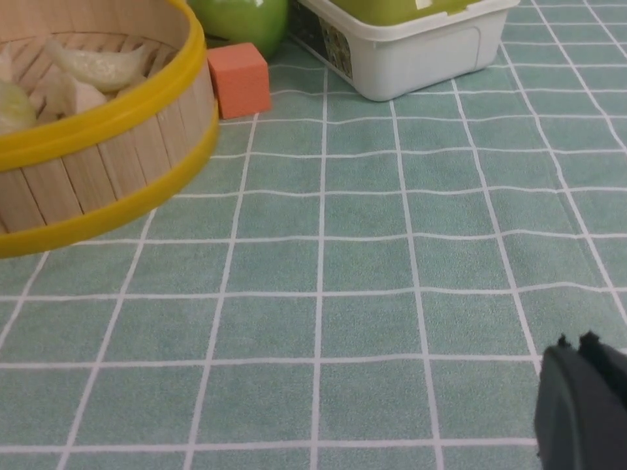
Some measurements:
measured depth of the point at (x=42, y=83)	40.5 centimeters
the point at (x=290, y=210) range from camera	33.8 centimeters
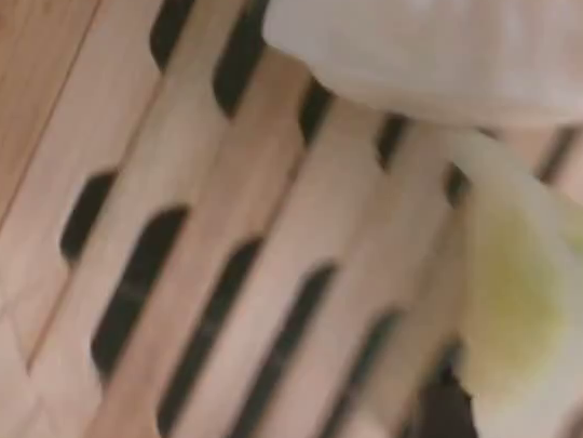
measured depth of the point at (x=536, y=74)	14.1 centimeters
the point at (x=406, y=379) range from camera	17.3 centimeters
